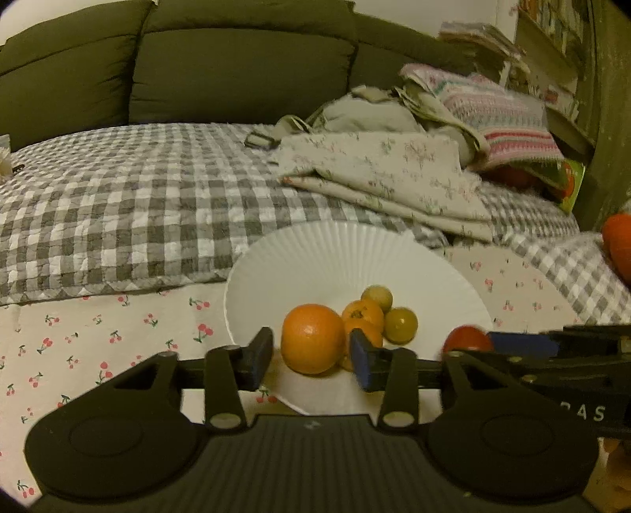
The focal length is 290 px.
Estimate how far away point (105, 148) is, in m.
0.384
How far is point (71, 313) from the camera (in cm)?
19.2
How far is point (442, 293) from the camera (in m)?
0.251
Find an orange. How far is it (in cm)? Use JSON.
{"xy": [312, 341], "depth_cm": 14.0}
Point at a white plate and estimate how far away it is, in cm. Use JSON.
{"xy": [325, 262], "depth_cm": 26.9}
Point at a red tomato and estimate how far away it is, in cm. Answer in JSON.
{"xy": [465, 337], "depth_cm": 16.2}
